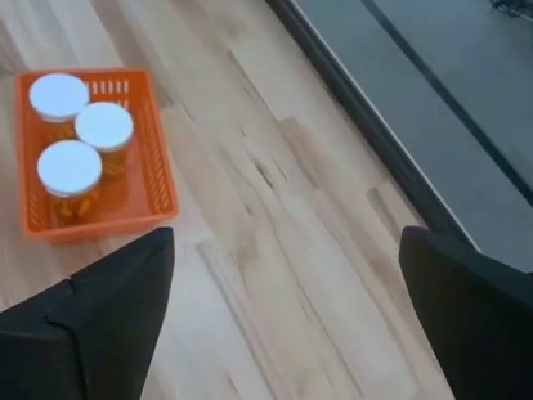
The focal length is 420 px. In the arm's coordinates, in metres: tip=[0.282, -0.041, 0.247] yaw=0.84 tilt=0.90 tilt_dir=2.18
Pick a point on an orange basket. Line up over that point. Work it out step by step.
Orange basket: at (139, 205)
Spot straight below the gripper: (169, 350)
Error right in the image: about -0.038 m
Error up in the image: about 0.122 m
Image right, in the arm's axes = (cos(yaw), sin(yaw)) = (cos(0.84), sin(0.84)) = (0.667, 0.745)
Image up, in the arm's axes = (-sin(yaw), cos(yaw)) = (-0.745, 0.667)
Move = error right * image right + error up * image up = -0.038 * (0.667, 0.745) + 0.122 * (-0.745, 0.667) = (-0.116, 0.053) m
New position = tip + move = (0.282, -0.041) + (-0.116, 0.053) = (0.166, 0.012) m
Length of the move = sqrt((-0.116)^2 + 0.053^2) = 0.128 m
Lined up to begin with (within 0.02 m)? 0.128 >= 0.02, so no
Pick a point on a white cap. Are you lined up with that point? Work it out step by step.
White cap: at (68, 167)
Spot straight below the gripper: (169, 350)
Error right in the image: about -0.093 m
Error up in the image: about 0.117 m
Image right, in the arm's axes = (cos(yaw), sin(yaw)) = (cos(0.84), sin(0.84)) = (0.667, 0.745)
Image up, in the arm's axes = (-sin(yaw), cos(yaw)) = (-0.745, 0.667)
Move = error right * image right + error up * image up = -0.093 * (0.667, 0.745) + 0.117 * (-0.745, 0.667) = (-0.149, 0.009) m
New position = tip + move = (0.282, -0.041) + (-0.149, 0.009) = (0.133, -0.032) m
Length of the move = sqrt((-0.149)^2 + 0.009^2) = 0.149 m
Lined up (within 0.02 m)? 0.149 >= 0.02, so no
